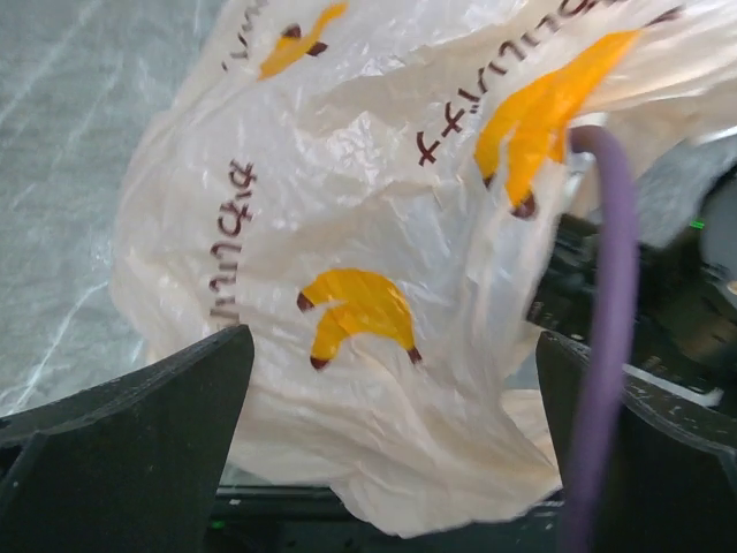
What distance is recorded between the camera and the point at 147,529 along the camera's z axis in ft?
0.316

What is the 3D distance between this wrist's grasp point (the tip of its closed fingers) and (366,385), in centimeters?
2.5

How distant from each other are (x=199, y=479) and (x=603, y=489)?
0.089m

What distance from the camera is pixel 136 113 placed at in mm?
345

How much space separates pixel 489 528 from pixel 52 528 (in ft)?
1.249

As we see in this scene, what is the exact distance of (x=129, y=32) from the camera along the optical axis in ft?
1.140

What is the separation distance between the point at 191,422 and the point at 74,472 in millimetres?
38

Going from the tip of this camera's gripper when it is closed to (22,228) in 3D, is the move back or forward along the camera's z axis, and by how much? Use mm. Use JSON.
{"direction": "forward", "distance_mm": 178}

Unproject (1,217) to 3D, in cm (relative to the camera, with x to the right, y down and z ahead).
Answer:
(-22.5, -3.6, 32.5)

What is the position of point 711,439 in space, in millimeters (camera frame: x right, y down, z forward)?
(49, 23, 66)

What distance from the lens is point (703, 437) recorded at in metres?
0.068

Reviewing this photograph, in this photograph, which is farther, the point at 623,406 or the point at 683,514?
the point at 623,406

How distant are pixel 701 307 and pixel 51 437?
0.540 feet

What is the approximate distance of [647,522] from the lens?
7.5cm

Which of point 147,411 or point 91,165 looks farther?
point 91,165

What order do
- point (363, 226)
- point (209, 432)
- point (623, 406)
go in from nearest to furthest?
point (623, 406) < point (209, 432) < point (363, 226)

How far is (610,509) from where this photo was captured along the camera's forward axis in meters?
0.090

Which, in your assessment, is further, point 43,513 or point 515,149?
point 515,149

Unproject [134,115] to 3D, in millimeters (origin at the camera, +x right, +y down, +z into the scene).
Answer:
(-155, -107, 345)

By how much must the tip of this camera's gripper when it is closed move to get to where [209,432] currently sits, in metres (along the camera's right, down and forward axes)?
(-0.046, 0.019, -0.026)

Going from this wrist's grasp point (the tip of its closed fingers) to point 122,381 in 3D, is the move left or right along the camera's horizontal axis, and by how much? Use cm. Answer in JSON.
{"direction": "left", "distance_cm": 5.6}

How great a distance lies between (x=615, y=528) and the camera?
0.288 feet

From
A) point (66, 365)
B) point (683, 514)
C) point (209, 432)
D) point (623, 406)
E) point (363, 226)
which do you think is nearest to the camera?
point (683, 514)

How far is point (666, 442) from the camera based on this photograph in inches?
2.74

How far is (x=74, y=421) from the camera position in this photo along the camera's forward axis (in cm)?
8.2

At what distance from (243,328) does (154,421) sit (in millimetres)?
52
